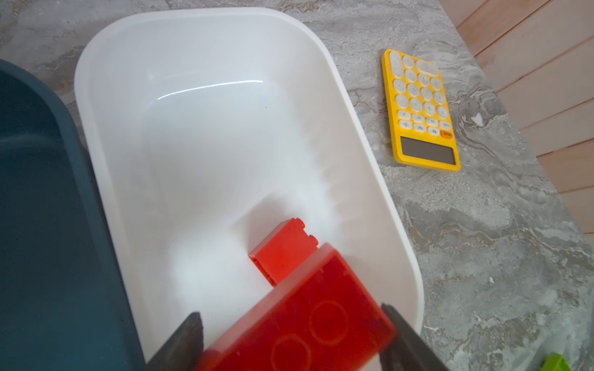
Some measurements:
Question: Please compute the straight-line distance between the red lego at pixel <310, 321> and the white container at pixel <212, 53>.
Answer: 18.5 cm.

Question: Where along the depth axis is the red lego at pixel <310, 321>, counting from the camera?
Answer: 7.7 cm.

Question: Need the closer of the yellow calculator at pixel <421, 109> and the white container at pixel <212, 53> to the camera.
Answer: The white container.

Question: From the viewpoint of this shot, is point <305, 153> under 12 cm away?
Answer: No.

